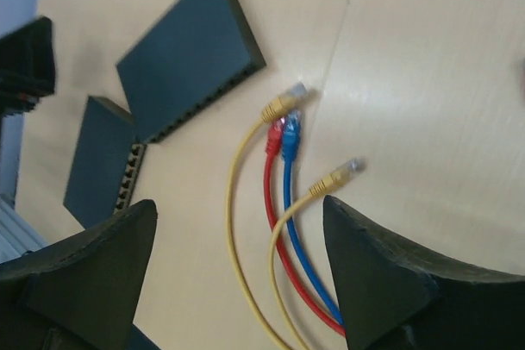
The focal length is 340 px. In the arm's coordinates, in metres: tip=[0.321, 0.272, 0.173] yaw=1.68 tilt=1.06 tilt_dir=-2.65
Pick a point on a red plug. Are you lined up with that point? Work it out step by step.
Red plug: at (277, 128)
Where the gripper would land if it went straight down: (345, 195)
Error right in the picture ≈ -0.051 m
Error up in the picture ≈ 0.055 m
Picture right, in the arm's axes = (cos(yaw), sin(yaw)) = (cos(1.68), sin(1.68)) = (-0.109, 0.994)
Picture up, in the arm's axes = (-sin(yaw), cos(yaw)) = (-0.994, -0.109)
Move = error right × picture right + error up × picture up = -0.051 × (-0.109, 0.994) + 0.055 × (-0.994, -0.109) = (-0.049, -0.057) m
Target = tip + move = (0.321, 0.272) + (-0.049, -0.057) = (0.272, 0.215) m
Distance to move = √((-0.049)² + (-0.057)²) = 0.075 m
Lined up (within 0.02 m)? 0.075 ≥ 0.02, so no
